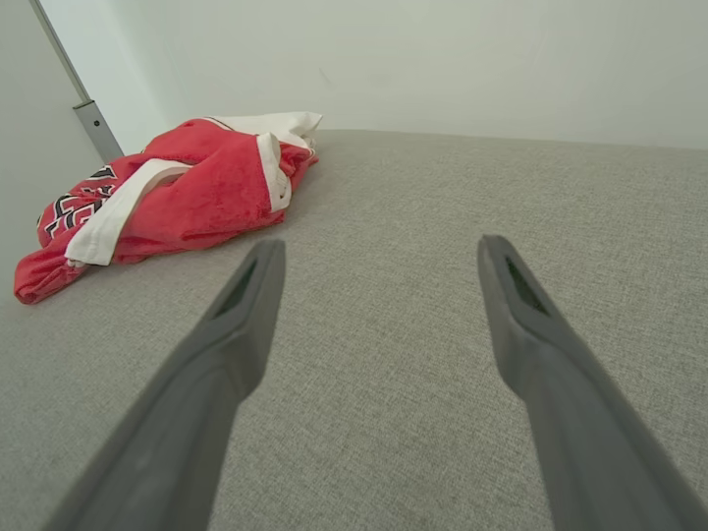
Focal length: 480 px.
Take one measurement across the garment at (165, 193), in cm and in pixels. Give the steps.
Actual size ≈ 24.7 cm
Endpoints: (38, 234), (312, 147)
Size in pixels = √((312 - 38)² + (234 - 147)²) = 287 px
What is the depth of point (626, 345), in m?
0.199
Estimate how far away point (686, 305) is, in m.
0.207
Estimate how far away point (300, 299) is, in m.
0.285
